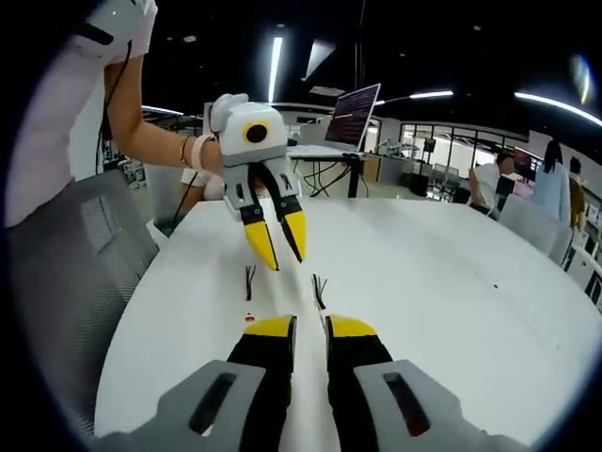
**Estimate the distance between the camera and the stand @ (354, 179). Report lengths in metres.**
0.764

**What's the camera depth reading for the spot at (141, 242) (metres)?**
0.259

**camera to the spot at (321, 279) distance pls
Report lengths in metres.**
0.269

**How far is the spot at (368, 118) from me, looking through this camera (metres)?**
0.512

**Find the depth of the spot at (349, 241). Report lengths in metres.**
0.372

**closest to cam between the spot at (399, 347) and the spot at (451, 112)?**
spot at (399, 347)

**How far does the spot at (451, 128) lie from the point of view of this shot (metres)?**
3.818

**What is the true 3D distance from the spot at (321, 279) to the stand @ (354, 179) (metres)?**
0.588

